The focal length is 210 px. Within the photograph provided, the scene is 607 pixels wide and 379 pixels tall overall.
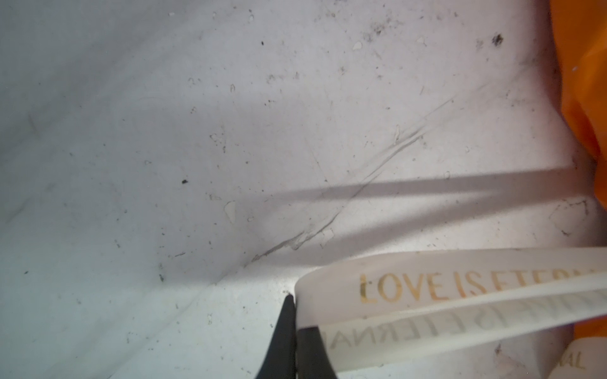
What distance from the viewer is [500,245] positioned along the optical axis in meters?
0.128

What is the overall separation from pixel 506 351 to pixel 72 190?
272mm

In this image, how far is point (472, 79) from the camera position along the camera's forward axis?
0.383ft

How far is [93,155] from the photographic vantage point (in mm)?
112

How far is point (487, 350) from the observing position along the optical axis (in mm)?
136

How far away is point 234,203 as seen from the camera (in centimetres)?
11.8

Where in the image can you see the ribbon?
(442, 295)

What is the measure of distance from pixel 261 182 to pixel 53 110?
110 millimetres

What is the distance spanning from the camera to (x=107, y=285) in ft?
0.392

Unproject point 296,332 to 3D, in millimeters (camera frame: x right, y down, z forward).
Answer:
(0, 46, 72)

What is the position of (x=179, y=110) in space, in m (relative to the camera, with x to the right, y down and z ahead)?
(-0.062, -0.037, 0.111)

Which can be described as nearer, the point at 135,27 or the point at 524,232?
the point at 135,27

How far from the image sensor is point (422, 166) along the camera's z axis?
121mm

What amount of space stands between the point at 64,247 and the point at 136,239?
0.127 ft

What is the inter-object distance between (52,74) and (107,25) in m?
0.036

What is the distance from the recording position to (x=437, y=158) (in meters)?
0.120
